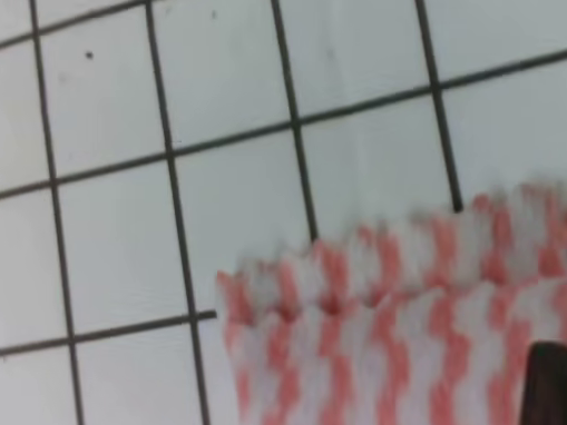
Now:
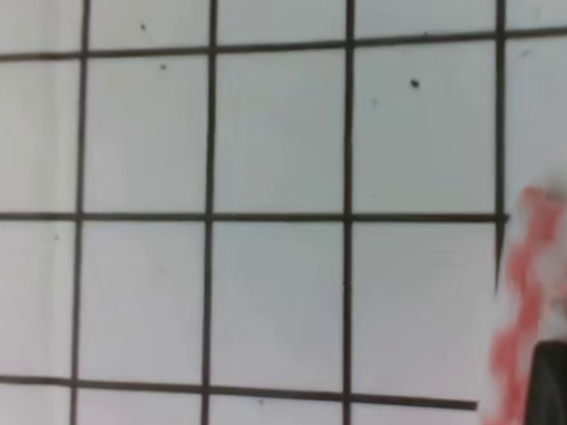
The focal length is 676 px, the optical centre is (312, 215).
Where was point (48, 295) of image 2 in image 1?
out of view
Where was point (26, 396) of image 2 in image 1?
out of view
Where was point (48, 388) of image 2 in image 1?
out of view
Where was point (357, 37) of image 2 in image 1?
out of view
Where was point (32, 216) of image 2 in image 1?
out of view
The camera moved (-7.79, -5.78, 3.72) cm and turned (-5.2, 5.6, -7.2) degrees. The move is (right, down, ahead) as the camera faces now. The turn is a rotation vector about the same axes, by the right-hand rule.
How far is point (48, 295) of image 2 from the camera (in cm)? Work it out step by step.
Same point in image 1: out of view, so can't triangulate
Depth by eye ≈ 20.5 cm
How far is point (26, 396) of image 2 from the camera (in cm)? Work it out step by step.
Same point in image 1: out of view, so can't triangulate
Depth by eye ≈ 20.8 cm
